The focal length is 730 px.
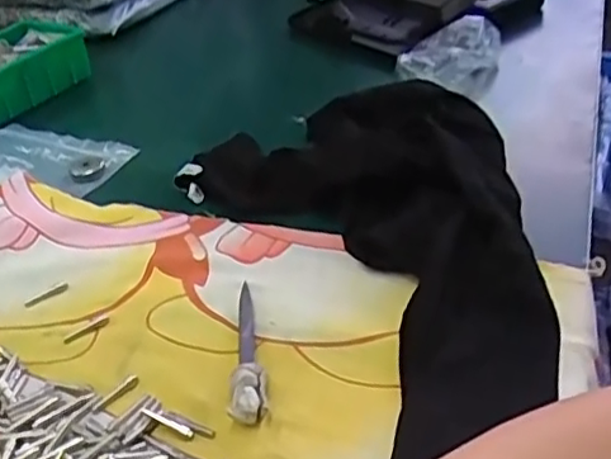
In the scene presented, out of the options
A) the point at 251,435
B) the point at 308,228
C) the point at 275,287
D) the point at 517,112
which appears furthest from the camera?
the point at 517,112

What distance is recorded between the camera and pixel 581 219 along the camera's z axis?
0.55m

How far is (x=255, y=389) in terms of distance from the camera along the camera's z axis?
0.37 metres

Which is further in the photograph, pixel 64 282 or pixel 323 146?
pixel 323 146

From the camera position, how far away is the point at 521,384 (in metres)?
0.35

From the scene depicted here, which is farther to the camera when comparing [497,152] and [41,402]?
[497,152]

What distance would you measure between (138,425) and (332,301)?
132 millimetres

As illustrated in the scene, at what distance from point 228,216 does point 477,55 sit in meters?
0.30

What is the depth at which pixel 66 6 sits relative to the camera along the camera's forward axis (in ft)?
2.69

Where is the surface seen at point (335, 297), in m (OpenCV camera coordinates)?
(0.017, 0.040, 0.431)

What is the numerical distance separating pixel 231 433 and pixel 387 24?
524 millimetres

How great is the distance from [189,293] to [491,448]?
0.23m

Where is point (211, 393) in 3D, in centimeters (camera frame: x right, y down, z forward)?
(-4.9, 8.5, 37.9)

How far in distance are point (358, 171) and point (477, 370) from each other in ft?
0.56

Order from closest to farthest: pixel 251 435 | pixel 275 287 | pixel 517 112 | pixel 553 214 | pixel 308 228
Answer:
pixel 251 435, pixel 275 287, pixel 308 228, pixel 553 214, pixel 517 112

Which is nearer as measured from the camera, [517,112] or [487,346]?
[487,346]

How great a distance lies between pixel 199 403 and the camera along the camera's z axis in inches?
14.79

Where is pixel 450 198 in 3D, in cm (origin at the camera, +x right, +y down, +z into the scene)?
(8.8, -1.9, 44.7)

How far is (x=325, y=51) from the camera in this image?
0.83 m

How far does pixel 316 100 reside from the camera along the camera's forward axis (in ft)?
2.84

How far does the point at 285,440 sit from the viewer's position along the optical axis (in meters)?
0.35

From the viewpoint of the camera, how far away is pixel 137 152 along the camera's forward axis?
0.62 m

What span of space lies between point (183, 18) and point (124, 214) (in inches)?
20.10
